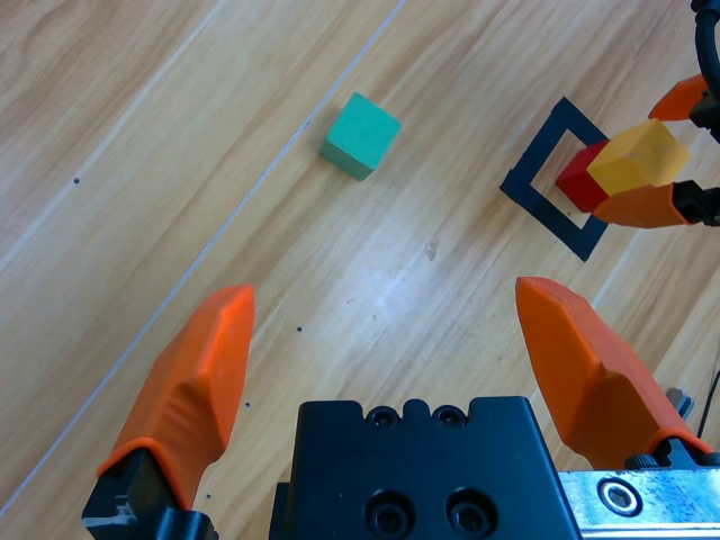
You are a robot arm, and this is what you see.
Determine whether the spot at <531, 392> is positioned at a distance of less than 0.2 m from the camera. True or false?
False
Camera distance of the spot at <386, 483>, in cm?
Approx. 7 cm
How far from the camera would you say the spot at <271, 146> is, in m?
Approx. 0.33 m
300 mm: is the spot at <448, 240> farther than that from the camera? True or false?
True
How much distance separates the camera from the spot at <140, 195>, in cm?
Approx. 31 cm
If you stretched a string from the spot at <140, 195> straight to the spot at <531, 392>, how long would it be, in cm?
Approx. 35 cm
